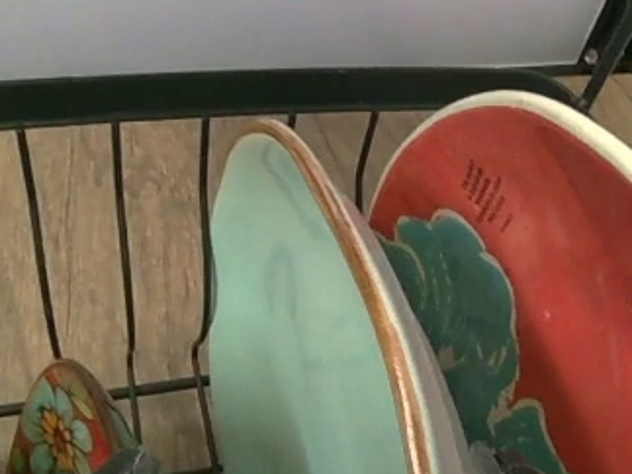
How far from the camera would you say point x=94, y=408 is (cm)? 19.7cm or so.
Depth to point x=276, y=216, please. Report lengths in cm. I'd estimate 19.9cm.
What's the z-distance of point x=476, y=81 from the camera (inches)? Looks like 9.4in.
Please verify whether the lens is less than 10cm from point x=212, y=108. No
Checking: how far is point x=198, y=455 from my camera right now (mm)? Roughly 309mm from the viewpoint.
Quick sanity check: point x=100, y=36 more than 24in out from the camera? No
